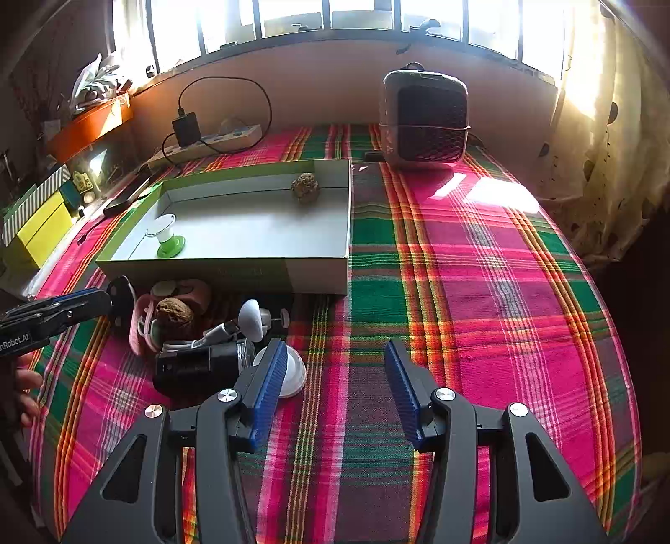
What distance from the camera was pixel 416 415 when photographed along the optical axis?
0.228 feet

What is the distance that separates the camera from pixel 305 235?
0.717 feet

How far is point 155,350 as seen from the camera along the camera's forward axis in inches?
5.54

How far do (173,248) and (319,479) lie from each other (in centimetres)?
22.7

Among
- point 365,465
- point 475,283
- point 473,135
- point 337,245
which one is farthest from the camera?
point 473,135

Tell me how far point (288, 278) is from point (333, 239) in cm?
6.5

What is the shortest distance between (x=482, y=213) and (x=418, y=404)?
241 mm

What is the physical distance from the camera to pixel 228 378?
123 millimetres

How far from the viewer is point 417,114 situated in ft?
0.789

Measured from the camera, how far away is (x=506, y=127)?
1.337 feet

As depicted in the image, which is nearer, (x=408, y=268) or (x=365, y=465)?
(x=365, y=465)

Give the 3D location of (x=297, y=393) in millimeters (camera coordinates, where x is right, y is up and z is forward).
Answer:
(-20, -63, 133)

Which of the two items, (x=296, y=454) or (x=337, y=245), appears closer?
(x=296, y=454)

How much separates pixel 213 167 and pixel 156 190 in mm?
127

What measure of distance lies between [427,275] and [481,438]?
5.36 inches

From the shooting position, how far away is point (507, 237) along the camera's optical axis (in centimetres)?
21.1

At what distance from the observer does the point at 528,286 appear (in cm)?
17.0

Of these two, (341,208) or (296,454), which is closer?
(296,454)

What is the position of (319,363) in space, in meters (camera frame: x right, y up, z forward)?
(-0.008, -0.048, 0.145)

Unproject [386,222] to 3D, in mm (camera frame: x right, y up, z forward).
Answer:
(49, 53, 228)

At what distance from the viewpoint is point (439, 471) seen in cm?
4.6

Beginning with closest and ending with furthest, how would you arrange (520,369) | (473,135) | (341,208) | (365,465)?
(365,465) < (520,369) < (341,208) < (473,135)
